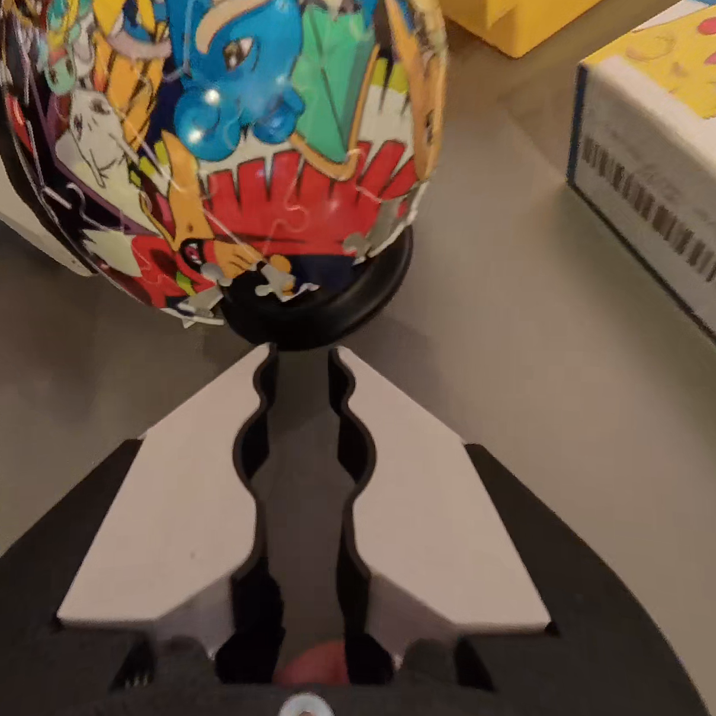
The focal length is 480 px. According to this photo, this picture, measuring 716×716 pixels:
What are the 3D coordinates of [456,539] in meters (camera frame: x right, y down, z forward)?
(0.015, 0.029, 0.075)

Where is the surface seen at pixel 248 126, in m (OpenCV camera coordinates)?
(-0.023, -0.046, 0.100)

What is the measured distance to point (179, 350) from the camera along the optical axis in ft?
0.708

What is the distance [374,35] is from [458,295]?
0.333 ft

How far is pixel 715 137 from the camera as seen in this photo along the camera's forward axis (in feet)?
0.442

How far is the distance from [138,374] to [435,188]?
158mm

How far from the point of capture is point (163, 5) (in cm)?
9.3

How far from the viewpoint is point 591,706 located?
0.055 m

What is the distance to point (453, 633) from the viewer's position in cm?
6.2

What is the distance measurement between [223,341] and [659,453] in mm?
165

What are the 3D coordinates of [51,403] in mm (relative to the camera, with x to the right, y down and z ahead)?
(-156, 24, 222)

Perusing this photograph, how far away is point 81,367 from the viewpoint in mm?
228

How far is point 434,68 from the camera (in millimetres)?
123

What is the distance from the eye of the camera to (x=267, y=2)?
0.096 metres

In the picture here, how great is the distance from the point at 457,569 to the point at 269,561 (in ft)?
0.363

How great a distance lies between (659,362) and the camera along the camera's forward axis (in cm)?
16.1
